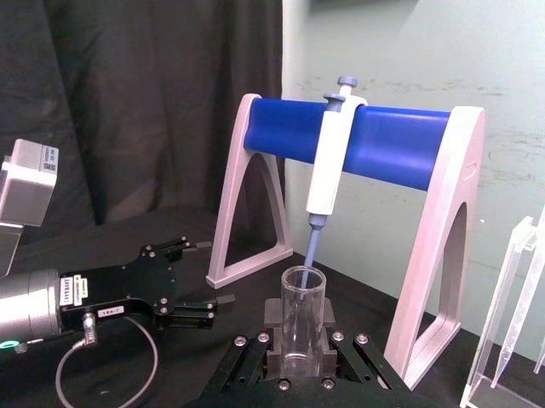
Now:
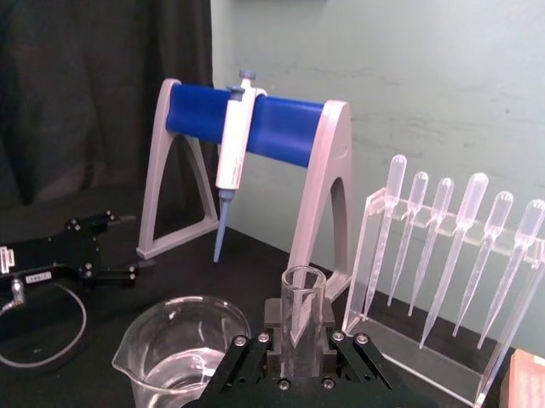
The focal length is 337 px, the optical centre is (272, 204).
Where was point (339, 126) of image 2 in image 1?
[472, 137]
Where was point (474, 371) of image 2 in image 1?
out of view
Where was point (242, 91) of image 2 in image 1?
[342, 100]
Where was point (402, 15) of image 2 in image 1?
[509, 15]
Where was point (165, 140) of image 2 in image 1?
[242, 159]
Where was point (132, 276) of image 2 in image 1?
[210, 315]
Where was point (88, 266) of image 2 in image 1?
[164, 301]
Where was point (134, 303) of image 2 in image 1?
[206, 341]
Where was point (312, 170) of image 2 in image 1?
[435, 192]
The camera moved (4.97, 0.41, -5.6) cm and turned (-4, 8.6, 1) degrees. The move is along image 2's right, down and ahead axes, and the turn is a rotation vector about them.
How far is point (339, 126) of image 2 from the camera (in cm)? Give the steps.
Match in image 1: (472, 137)
Lens distortion: small
Without the rotation = (472, 137) rotated by (4, -8.6, -1) degrees = (410, 115)
Parallax in x = 410 - 339 = 71 px
Pixels from centre = 410 - 272 = 138 px
Depth = (focal length * move right - pixels from centre * move ahead) / parallax = (337 * 4.97 - 138 * (-5.6)) / 71 = (1674.89 - (-772.8)) / 71 = 2447.69 / 71 = 34.5 cm
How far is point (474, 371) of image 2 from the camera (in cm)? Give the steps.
Match in image 1: out of view, so can't triangulate
Estimated depth ~ 37.1 cm
